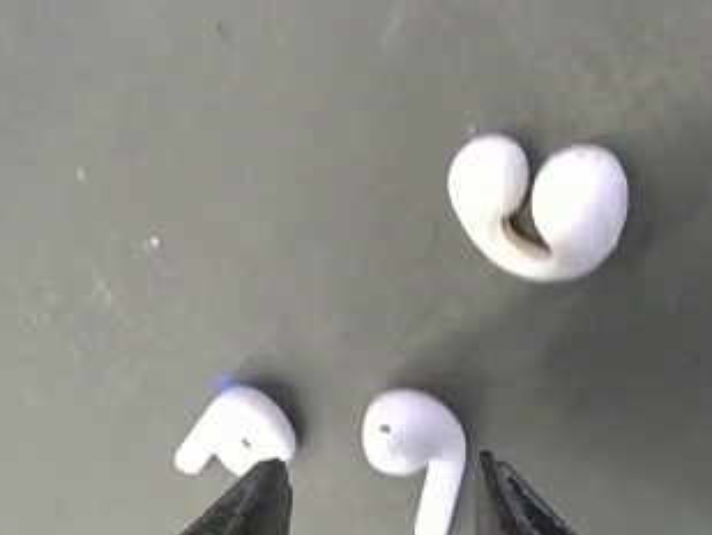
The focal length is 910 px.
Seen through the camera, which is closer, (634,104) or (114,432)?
(634,104)

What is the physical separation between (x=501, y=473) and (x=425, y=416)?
26 mm

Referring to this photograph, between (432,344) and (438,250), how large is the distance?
17mm

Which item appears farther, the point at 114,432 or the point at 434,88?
the point at 114,432

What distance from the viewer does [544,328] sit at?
0.496ft

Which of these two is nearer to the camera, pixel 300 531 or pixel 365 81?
pixel 365 81

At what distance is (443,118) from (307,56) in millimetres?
27

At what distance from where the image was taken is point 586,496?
0.505 ft

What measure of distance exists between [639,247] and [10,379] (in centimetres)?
14.9

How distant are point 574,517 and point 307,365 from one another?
0.190ft

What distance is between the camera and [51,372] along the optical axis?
0.684ft

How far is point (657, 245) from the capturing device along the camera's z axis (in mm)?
140

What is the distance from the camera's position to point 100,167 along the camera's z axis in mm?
188

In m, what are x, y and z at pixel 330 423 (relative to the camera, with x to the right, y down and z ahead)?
(-0.005, 0.031, 0.176)

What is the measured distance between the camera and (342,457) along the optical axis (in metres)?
0.176

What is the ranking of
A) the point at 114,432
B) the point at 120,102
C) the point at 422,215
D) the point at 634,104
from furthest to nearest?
the point at 114,432 → the point at 120,102 → the point at 422,215 → the point at 634,104

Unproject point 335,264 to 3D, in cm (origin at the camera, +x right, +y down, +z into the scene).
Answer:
(-0.4, 0.0, 16.8)

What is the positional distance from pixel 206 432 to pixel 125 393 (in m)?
0.029

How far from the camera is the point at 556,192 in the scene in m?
0.133

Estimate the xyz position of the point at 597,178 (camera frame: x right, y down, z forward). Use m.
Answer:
(0.035, -0.013, 0.131)

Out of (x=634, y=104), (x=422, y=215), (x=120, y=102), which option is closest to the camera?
(x=634, y=104)

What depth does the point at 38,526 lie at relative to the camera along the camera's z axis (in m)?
0.223

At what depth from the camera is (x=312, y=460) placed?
180mm
